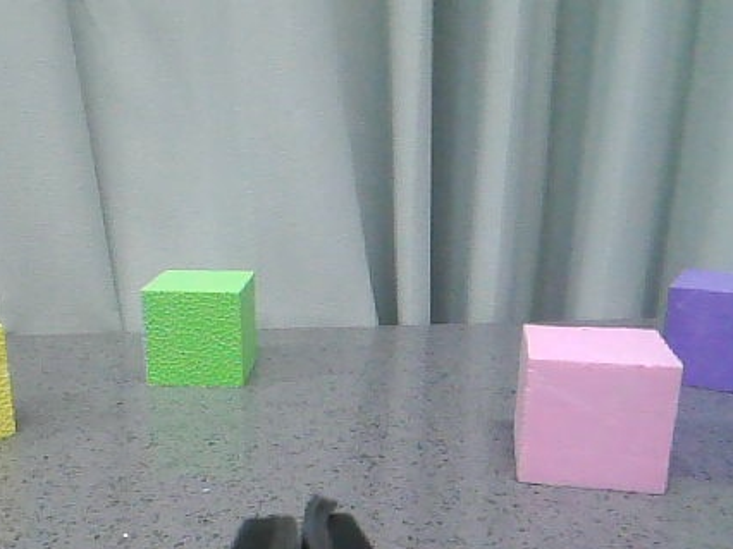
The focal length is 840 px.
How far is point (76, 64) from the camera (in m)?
0.590
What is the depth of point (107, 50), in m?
0.593
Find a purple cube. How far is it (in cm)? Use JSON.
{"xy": [721, 326], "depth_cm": 49.1}
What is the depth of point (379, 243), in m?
0.657
